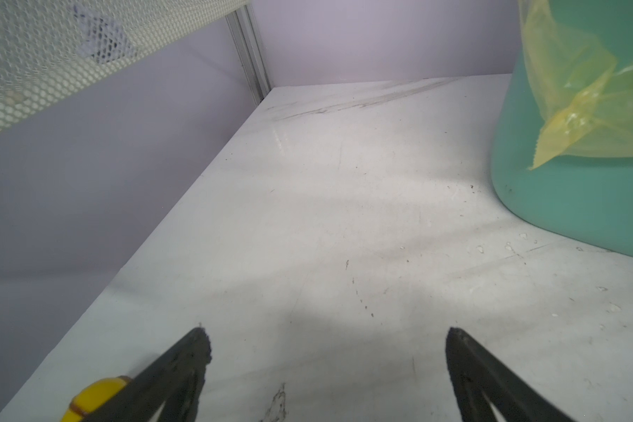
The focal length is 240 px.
What two moves in the plane perpendicular to the gripper's axis would put the TCP in line with the small yellow toy? Answer in a sentence.
You point straight at the small yellow toy after moving 11.8 centimetres left and 4.9 centimetres down.
Along the line the hand is pointing, how far ahead of the fingertips does the small yellow toy lie? Answer in a sentence.
The forward offset of the small yellow toy from the gripper's fingertips along the approach axis is 1.2 centimetres.
